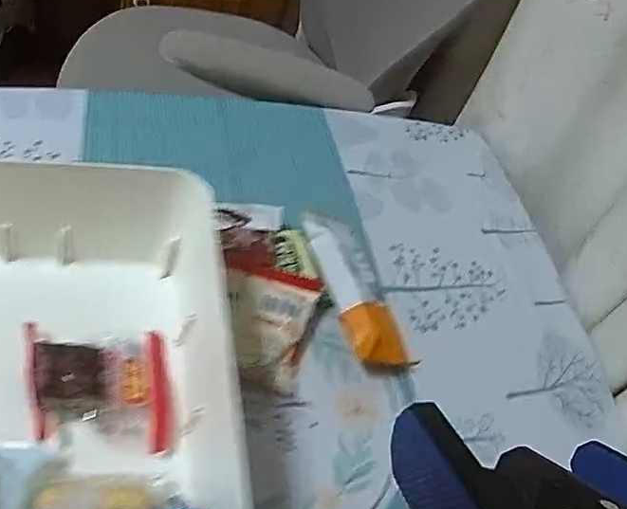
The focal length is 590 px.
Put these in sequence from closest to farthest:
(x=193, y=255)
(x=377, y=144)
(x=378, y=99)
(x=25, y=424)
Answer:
(x=25, y=424)
(x=193, y=255)
(x=377, y=144)
(x=378, y=99)

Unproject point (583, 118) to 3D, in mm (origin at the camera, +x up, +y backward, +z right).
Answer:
(137, -555, 289)

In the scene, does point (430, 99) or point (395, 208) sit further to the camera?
point (430, 99)

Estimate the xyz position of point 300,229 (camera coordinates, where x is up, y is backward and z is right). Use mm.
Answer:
(19, -460, -10)

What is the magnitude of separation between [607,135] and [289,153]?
32.8cm

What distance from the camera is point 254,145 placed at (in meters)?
0.507

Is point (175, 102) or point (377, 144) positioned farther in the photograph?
point (377, 144)

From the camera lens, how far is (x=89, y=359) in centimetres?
31.2

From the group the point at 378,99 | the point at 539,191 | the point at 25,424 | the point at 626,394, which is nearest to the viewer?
the point at 25,424

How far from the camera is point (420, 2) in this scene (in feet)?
2.203

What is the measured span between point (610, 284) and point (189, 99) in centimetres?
42.6

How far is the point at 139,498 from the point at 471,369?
0.884 ft

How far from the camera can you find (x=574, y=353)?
48.9 centimetres

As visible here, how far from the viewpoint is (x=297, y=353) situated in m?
0.389

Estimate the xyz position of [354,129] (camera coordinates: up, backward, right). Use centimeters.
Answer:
(12.3, -57.2, 4.3)

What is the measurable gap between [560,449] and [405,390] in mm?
147

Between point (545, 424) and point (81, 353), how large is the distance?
35.0 centimetres

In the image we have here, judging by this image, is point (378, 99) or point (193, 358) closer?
point (193, 358)

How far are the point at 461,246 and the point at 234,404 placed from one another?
0.322 metres

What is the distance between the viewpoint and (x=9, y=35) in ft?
4.530

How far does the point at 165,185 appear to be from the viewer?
334 mm

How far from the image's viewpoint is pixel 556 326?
50.1 cm

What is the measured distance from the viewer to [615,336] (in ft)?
1.583
